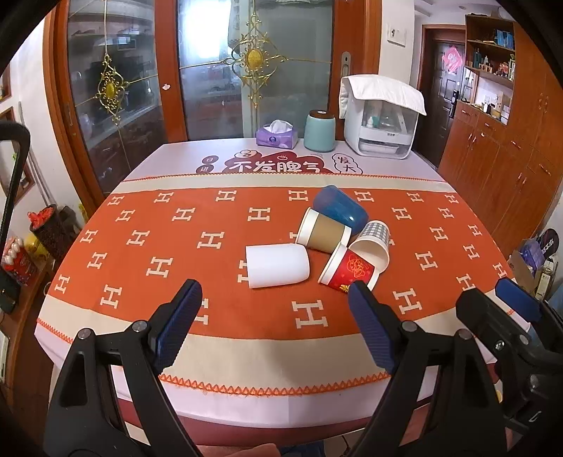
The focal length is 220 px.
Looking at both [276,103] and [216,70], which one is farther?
[276,103]

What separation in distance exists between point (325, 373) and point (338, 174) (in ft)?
1.872

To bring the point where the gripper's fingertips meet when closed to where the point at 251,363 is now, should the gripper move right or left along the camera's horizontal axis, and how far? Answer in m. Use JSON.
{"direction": "left", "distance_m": 0.035}

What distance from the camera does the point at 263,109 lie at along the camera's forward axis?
89.2cm

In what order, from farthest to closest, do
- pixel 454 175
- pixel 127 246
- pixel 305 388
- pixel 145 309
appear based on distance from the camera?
pixel 454 175, pixel 127 246, pixel 145 309, pixel 305 388

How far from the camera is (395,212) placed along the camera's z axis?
0.517 m

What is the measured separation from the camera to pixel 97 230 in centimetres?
43.6

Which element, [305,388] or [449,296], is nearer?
[305,388]

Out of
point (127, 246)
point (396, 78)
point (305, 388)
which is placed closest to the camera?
point (305, 388)

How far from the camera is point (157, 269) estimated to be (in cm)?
36.3

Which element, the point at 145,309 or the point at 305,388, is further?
the point at 145,309

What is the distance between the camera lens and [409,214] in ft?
1.675

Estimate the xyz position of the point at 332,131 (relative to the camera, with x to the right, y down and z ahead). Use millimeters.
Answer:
(209, -348, 746)

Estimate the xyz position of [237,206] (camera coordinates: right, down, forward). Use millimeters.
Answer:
(-95, -42, 516)

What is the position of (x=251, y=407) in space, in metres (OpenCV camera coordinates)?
(-0.033, 0.235, 0.202)

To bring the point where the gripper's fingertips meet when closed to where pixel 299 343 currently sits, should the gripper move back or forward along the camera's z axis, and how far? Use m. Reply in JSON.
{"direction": "forward", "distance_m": 0.145}

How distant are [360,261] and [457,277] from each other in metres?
0.280

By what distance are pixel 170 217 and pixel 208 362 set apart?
35.1cm

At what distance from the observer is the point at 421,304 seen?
12.26 inches

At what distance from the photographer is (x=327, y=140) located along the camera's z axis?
761 mm

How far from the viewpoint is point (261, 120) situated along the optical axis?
3.044 ft

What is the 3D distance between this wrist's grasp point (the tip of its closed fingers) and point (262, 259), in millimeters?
189

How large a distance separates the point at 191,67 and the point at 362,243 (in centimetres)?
96.3

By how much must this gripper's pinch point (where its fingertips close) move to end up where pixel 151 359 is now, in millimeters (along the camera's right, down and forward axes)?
(-48, 17, -70)

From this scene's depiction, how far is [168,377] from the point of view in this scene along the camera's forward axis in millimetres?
218

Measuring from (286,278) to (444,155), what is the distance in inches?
144.11

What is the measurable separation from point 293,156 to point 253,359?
664 millimetres
